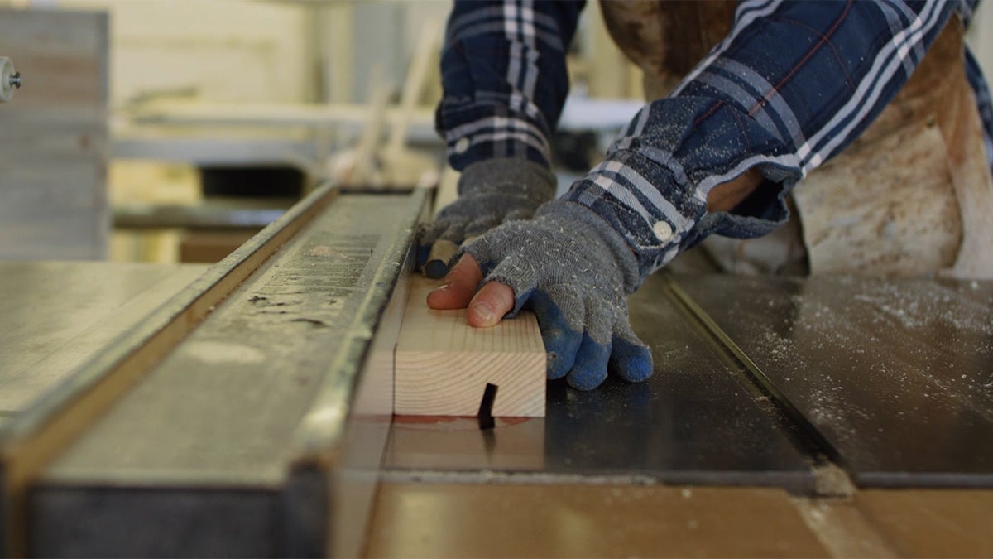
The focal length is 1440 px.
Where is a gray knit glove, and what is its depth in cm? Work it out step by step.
Location: (570, 290)
Edge pixels: (525, 222), (631, 381)
Apparent span = sqrt((631 - 525)^2 + (381 - 222)^2) = 191 px
True span: about 14.0 cm
Depth = focal length * true span / apparent span = 1440 * 14.0 / 191 = 105.5 cm
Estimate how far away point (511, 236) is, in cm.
108.7
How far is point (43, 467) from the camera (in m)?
0.719
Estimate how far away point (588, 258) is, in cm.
108.0
